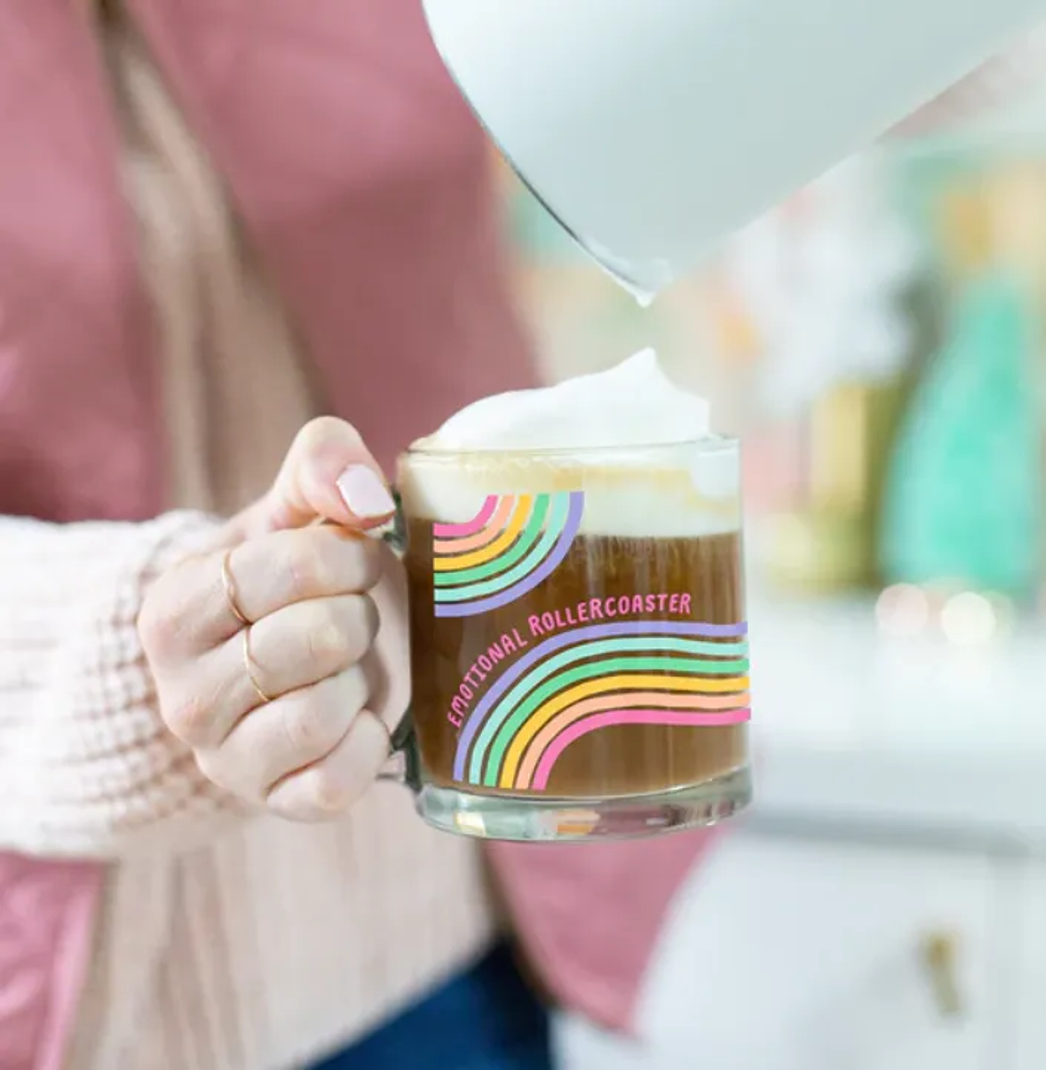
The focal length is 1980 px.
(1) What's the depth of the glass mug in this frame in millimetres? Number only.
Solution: 471
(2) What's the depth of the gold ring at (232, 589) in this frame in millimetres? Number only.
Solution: 474
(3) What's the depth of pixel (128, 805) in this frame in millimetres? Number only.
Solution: 509
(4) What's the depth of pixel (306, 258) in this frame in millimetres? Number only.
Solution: 612
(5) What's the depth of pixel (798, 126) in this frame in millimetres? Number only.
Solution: 455
